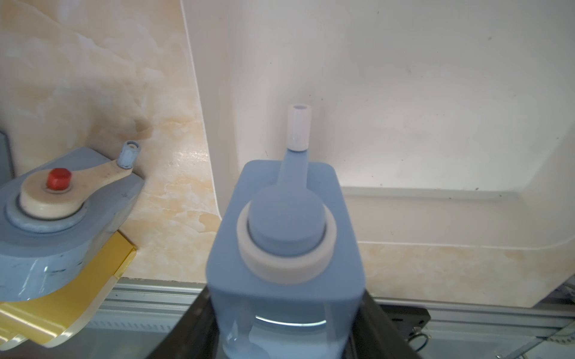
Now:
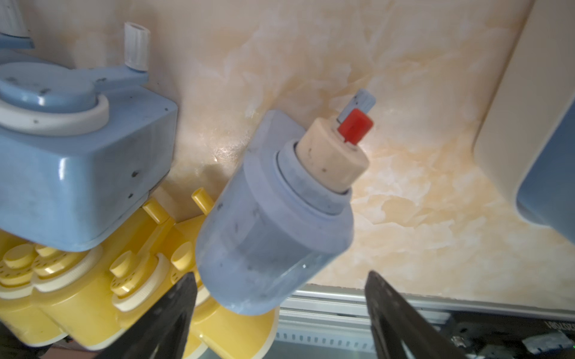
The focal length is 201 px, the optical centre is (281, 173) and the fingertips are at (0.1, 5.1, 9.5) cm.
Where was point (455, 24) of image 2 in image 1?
[193, 103]
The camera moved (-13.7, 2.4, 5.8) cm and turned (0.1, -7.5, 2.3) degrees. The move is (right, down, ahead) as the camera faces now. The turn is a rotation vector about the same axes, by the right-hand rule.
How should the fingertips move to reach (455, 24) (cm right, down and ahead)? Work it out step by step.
Same point in image 1: (193, 103)
Lens distortion: small
With the camera's turn undone = (193, 103) rotated by (-0.1, 7.5, -2.3) degrees = (220, 110)
Disparity in x = 220 - 455 = -235 px
Pixels from centre = 220 - 281 = -61 px
Depth = (focal length * move right - pixels from centre * move ahead) / disparity = (201 * (-13.7) - (-61) * 5.8) / (-235) = (-2753.7 - (-353.8)) / (-235) = -2399.9 / (-235) = 10.2 cm
Right of the camera ≈ 8.9 cm
Down from the camera ≈ -7.1 cm
From the fingertips = (right, down, depth) - fingertips = (8.9, -7.1, 10.2) - (0.1, 5.1, 9.5) = (8.8, -12.2, 0.7) cm
If I closed now, would that point be between the fingertips? no
